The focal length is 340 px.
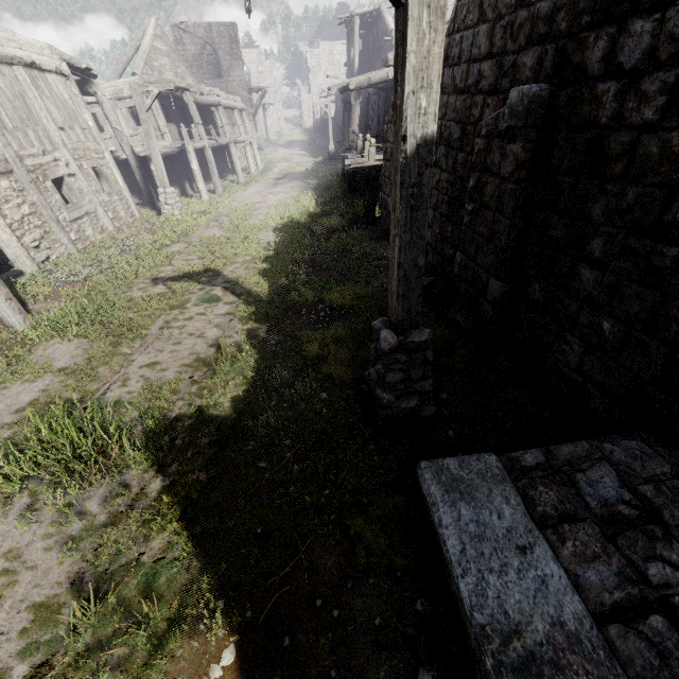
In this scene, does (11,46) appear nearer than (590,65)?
No

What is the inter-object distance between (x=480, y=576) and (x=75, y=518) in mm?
3382

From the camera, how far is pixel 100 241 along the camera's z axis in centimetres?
1173

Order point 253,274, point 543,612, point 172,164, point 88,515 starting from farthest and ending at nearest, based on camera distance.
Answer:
point 172,164 → point 253,274 → point 88,515 → point 543,612

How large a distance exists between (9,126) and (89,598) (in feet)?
42.6

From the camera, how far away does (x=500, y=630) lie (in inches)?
79.0

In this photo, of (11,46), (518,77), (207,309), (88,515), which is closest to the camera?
(88,515)

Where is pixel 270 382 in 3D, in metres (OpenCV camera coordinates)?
(-1.01, 0.62, 4.93)

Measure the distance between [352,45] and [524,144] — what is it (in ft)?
118

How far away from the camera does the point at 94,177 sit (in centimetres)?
1284

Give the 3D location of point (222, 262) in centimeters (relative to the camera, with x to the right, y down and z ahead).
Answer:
(-312, -205, 904)

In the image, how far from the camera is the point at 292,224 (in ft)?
38.9

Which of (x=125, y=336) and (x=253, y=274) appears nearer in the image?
(x=125, y=336)

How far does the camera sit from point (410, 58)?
8.14 feet

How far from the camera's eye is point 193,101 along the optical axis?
60.3 feet

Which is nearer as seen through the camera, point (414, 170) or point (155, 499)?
point (414, 170)

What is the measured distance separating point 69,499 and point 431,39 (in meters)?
5.17

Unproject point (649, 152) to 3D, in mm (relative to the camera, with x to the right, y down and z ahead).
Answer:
(2674, -1614, 2926)

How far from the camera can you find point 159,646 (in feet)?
8.18

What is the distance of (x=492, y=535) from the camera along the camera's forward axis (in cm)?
246

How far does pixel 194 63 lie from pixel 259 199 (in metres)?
27.6

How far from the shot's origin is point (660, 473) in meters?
2.87

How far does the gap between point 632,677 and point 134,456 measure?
4379 mm
